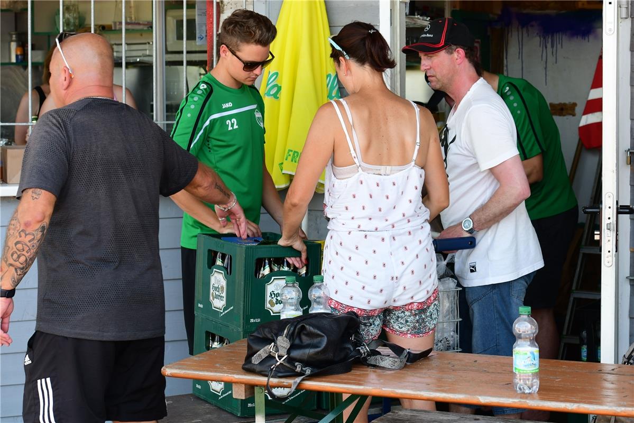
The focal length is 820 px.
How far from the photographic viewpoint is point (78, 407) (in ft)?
9.03

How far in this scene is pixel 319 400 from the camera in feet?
13.9

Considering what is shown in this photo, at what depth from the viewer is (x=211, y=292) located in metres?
4.01

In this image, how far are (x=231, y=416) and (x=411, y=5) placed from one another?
323cm

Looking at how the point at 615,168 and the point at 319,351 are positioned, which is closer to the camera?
the point at 319,351

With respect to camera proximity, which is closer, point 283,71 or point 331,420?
point 331,420

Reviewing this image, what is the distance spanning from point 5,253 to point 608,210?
254cm

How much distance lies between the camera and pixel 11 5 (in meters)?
6.05

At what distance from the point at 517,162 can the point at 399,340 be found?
939mm

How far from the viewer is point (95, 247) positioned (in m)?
2.81

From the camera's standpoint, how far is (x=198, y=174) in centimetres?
329

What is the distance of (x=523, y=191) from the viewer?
11.3ft

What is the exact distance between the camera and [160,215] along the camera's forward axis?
480 centimetres

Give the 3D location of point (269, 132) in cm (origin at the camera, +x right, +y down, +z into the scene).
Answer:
(-28, -46, 477)

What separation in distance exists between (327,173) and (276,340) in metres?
0.79

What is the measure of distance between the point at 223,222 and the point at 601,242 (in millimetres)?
1766

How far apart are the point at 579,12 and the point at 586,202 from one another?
4.95 ft

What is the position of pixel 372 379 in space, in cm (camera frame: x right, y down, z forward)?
(18, 54, 260)

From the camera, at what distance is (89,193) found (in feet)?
9.17

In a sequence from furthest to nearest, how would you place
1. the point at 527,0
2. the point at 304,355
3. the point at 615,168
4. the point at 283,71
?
the point at 527,0 > the point at 283,71 > the point at 615,168 > the point at 304,355

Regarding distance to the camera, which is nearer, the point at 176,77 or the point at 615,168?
the point at 615,168

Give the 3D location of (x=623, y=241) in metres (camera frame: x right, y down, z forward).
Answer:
(1.61, 0.16, 4.30)

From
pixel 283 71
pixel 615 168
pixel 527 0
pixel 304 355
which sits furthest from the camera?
pixel 527 0
